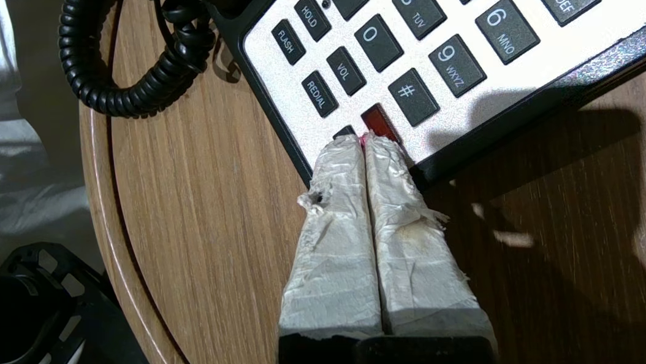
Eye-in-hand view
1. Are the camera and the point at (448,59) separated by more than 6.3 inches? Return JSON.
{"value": false}
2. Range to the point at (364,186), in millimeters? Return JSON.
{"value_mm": 100}
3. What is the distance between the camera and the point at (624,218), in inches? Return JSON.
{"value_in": 5.1}
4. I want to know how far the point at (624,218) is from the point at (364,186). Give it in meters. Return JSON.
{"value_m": 0.095}
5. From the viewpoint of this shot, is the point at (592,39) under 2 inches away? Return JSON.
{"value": false}
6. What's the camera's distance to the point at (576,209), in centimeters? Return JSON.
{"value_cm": 13.4}
